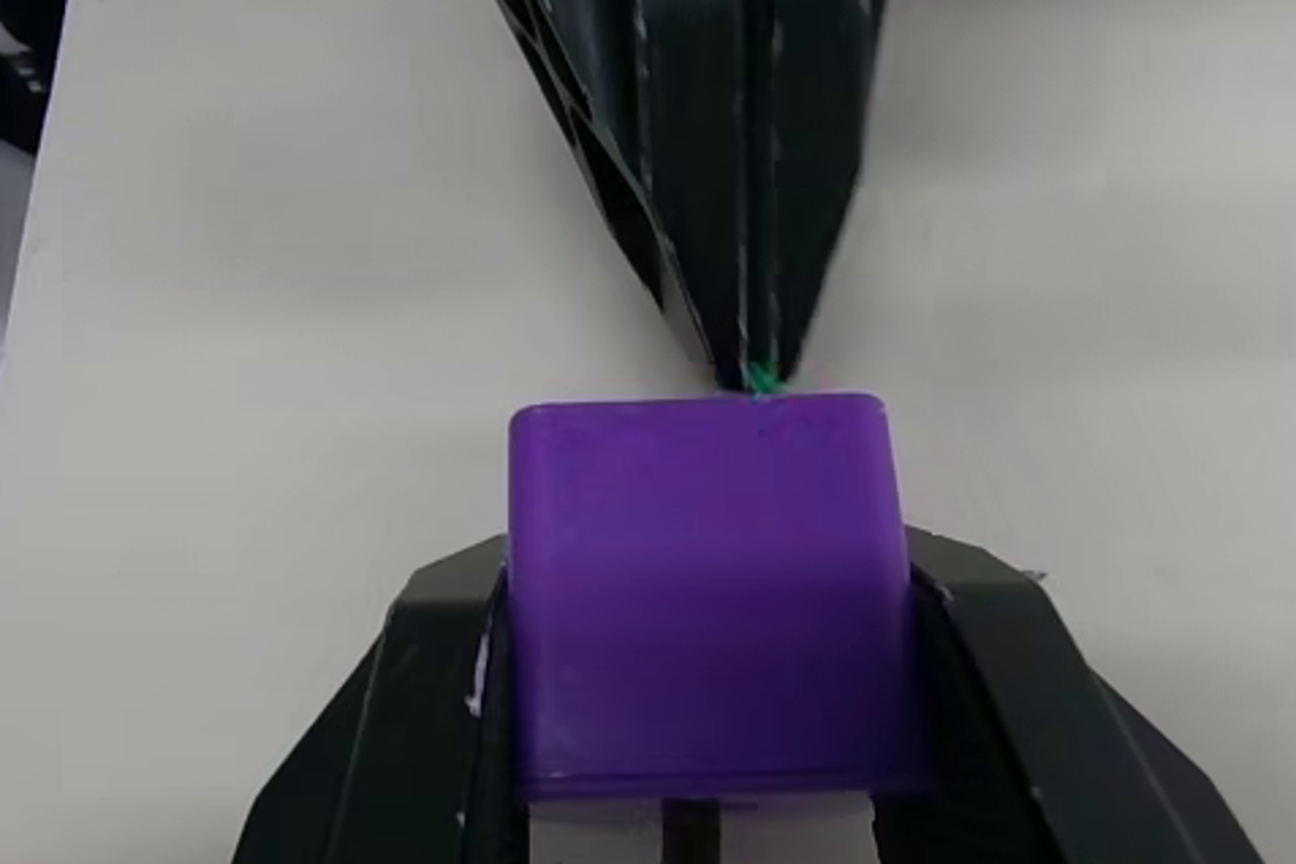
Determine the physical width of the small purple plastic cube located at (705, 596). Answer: 2.8 centimetres
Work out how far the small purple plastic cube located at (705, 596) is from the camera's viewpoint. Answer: 7.6 centimetres
